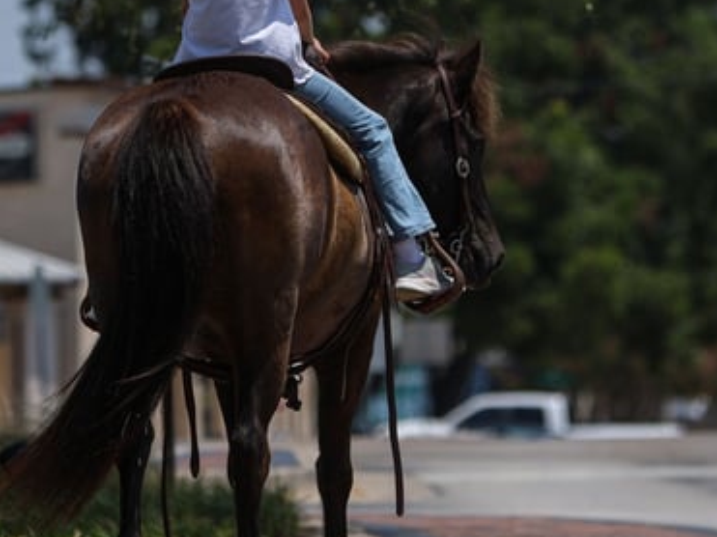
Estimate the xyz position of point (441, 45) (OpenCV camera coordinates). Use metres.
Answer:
(0.34, -0.91, 9.41)

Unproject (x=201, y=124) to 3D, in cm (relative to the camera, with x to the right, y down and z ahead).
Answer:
(-52, -48, 772)

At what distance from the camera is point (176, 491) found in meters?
14.0

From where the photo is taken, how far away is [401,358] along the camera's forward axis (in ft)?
180

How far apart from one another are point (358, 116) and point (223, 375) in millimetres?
1075

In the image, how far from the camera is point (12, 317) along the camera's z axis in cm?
4625

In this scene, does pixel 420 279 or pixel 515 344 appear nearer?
pixel 420 279

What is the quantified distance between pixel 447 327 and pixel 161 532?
144ft

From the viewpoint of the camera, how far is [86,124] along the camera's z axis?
3967 cm

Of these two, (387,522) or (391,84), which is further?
(387,522)

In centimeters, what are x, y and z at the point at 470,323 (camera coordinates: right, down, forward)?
(278, 136, 5774)

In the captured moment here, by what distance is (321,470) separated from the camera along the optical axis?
9302 mm

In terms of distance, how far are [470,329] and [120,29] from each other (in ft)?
139

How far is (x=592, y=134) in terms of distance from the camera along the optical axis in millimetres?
59715

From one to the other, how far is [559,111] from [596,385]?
10363mm

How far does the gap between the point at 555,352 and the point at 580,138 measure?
17.6ft

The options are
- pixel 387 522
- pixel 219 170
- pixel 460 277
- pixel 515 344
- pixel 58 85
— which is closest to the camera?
pixel 219 170

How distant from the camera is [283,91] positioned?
8.23 m

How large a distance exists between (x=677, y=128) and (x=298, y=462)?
125 feet

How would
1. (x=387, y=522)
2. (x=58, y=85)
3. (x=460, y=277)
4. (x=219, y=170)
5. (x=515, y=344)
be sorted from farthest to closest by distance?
1. (x=515, y=344)
2. (x=58, y=85)
3. (x=387, y=522)
4. (x=460, y=277)
5. (x=219, y=170)

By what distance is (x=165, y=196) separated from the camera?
7615 millimetres

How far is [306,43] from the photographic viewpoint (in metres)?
8.57

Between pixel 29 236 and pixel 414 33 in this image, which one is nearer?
pixel 414 33
